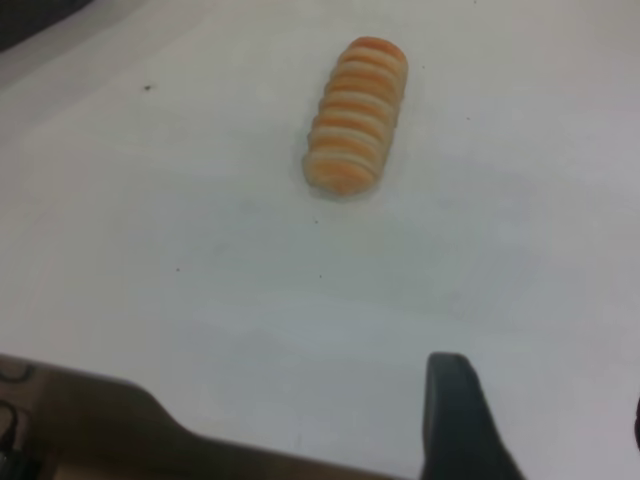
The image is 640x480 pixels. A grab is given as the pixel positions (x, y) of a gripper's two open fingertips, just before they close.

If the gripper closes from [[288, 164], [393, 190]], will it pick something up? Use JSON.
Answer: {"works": false, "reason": "off_balance"}

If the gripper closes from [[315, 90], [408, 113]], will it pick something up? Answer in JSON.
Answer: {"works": true}

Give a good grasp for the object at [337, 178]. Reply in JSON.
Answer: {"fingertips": [[305, 110], [407, 134]]}

